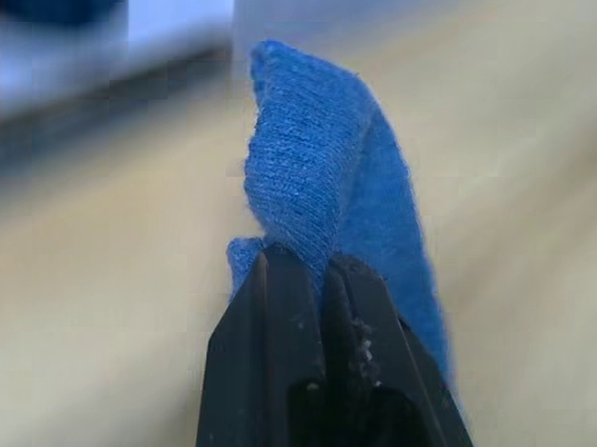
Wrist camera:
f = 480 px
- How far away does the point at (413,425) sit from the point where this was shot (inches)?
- It's about 2.4 inches away.
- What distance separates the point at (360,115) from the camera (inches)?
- I'd estimate 4.4 inches.
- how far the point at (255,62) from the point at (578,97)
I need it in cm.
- Somewhere around 29.4 centimetres.
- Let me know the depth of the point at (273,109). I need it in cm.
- I'd estimate 10.2 centimetres.
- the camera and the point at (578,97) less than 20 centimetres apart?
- No.
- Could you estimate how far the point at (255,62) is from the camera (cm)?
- It's roughly 11.4 centimetres from the lens.
